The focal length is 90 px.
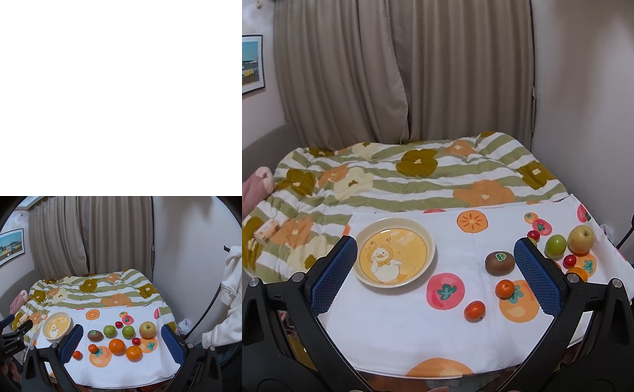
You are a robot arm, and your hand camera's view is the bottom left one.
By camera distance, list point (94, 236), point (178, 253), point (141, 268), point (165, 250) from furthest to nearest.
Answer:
1. point (141, 268)
2. point (94, 236)
3. point (165, 250)
4. point (178, 253)

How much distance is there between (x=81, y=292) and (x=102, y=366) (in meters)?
0.916

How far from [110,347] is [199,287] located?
29.26 inches

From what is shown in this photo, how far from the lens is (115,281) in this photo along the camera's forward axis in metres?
1.170

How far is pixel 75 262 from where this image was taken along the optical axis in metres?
1.190

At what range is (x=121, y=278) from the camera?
50.02 inches

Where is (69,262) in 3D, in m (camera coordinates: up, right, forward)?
(0.593, -0.833, 1.256)

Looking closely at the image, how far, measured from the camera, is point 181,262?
0.703m

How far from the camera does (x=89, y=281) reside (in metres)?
1.123

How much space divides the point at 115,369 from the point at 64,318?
15.25 inches

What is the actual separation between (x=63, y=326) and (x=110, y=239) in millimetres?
1266

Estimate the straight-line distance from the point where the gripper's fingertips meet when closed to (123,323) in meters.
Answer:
0.323

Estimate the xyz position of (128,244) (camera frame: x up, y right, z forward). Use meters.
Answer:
(0.814, 0.110, 1.200)

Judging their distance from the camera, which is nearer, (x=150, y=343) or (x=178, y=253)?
(x=150, y=343)

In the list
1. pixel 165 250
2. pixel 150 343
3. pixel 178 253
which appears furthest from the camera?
pixel 165 250

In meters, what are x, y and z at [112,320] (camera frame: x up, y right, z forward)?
(-0.109, -0.042, 0.457)

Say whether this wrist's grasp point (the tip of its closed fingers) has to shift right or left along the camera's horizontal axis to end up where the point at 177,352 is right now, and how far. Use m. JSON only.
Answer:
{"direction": "right", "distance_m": 0.053}

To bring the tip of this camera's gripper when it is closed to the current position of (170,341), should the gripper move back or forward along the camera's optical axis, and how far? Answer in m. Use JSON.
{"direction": "back", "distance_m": 0.045}

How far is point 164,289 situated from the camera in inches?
45.13

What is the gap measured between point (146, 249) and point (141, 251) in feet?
0.335

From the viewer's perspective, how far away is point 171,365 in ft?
0.787

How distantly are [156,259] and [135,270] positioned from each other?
0.408m

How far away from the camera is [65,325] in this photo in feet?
1.378

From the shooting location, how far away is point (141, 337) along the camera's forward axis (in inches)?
14.58

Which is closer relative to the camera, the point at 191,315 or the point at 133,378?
the point at 133,378

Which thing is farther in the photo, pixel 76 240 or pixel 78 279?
pixel 78 279

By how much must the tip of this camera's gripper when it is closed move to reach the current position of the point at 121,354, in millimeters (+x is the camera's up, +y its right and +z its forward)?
(-179, -1, 183)
